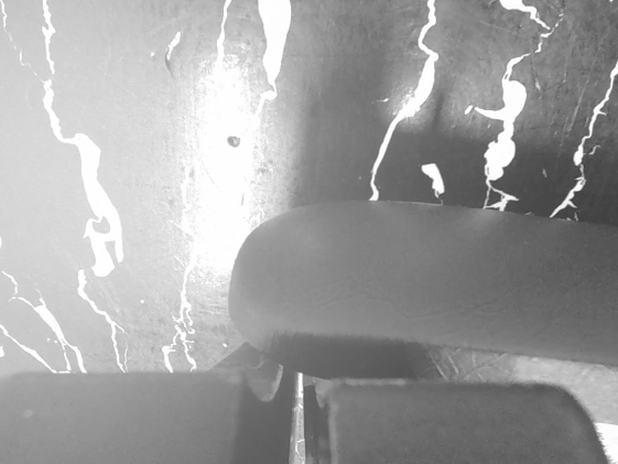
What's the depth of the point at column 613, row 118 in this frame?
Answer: The depth is 122 mm.
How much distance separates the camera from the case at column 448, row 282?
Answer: It's about 83 mm away.
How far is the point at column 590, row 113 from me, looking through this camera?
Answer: I'd say 122 mm.
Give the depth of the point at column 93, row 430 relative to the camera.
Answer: Around 30 mm.
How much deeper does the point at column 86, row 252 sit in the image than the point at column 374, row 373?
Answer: Close to 73 mm.
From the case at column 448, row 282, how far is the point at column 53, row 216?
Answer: About 132 mm, straight-line.
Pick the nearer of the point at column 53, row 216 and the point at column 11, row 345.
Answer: Going with the point at column 53, row 216.
